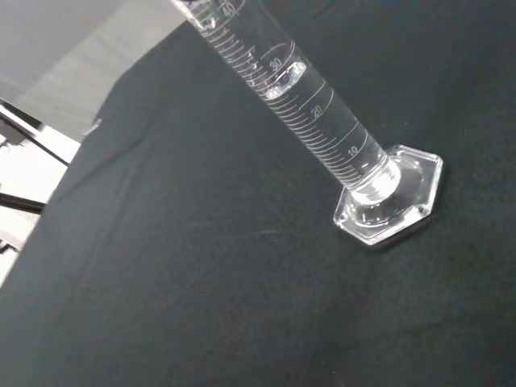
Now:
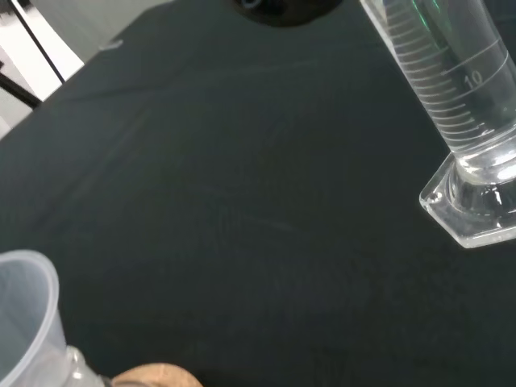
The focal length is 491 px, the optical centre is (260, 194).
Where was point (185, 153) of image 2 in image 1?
[169, 197]
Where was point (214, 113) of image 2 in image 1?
[187, 147]
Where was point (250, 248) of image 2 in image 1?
[243, 267]
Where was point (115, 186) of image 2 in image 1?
[115, 256]
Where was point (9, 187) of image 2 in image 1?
[30, 295]
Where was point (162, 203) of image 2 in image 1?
[157, 255]
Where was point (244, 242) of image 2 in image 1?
[236, 263]
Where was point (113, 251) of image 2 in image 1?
[122, 321]
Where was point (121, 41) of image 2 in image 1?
[100, 120]
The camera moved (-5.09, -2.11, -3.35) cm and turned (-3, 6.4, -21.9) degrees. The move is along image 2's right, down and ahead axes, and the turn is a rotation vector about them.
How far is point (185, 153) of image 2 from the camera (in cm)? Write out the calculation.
In image 1: (169, 197)
Lens distortion: small
Corrected for the turn = (169, 197) rotated by (3, -6.4, 21.9) degrees = (122, 126)
Shift in x = 122 - 185 = -63 px
Pixels from centre = 122 - 260 = -138 px
Depth = (focal length * move right - pixels from centre * move ahead) / shift = (491 * (-5.09) - (-138) * (-3.35)) / (-63) = (-2499.19 - 462.3) / (-63) = -2961.49 / (-63) = 47.0 cm
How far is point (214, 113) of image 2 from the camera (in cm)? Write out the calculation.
In image 1: (187, 147)
Lens distortion: small
Corrected for the turn = (187, 147) rotated by (3, -6.4, 21.9) degrees = (159, 85)
Shift in x = 159 - 214 = -55 px
Pixels from centre = 159 - 260 = -101 px
Depth = (focal length * move right - pixels from centre * move ahead) / shift = (491 * (-5.09) - (-101) * (-3.35)) / (-55) = (-2499.19 - 338.35) / (-55) = -2837.54 / (-55) = 51.6 cm
